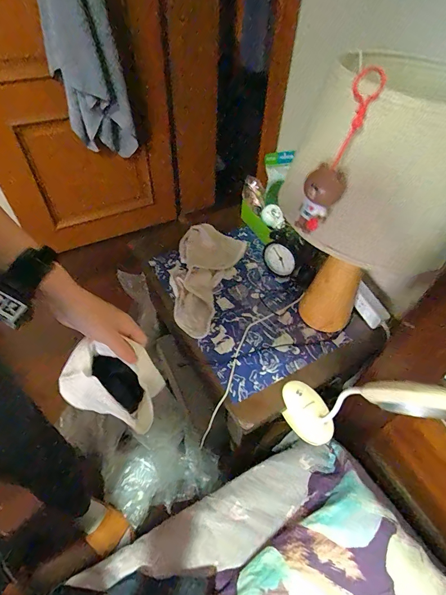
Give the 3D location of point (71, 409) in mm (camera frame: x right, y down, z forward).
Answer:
(-499, 367, 1083)

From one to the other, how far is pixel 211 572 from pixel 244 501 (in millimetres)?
118

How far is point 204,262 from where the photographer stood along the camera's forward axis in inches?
33.14

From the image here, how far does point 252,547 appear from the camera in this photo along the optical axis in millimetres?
557

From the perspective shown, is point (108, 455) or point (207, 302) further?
point (108, 455)

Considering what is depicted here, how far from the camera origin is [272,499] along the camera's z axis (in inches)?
23.94

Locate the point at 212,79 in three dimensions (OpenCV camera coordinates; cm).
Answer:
(-3.0, -63.5, 95.8)

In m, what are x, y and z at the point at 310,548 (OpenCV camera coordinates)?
(0.129, 0.371, 0.487)

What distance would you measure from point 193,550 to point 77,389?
352 mm

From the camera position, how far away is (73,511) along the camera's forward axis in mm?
973

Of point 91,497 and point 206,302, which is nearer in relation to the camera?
point 206,302

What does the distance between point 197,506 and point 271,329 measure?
37.9 centimetres

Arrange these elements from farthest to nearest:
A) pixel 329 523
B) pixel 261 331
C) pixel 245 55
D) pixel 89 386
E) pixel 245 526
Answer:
pixel 245 55
pixel 261 331
pixel 245 526
pixel 329 523
pixel 89 386

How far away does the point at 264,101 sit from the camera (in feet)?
2.830

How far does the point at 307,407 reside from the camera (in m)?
0.610

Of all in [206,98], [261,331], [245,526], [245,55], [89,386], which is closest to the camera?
[89,386]

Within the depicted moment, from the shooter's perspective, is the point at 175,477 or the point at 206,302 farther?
the point at 175,477

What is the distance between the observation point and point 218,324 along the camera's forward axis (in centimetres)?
74.6

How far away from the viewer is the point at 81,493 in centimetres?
100.3

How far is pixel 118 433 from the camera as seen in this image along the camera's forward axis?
109.3 centimetres

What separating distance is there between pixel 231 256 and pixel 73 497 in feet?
2.825

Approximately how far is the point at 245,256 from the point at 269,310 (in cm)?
19.4

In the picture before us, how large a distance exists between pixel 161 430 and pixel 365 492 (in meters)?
0.666
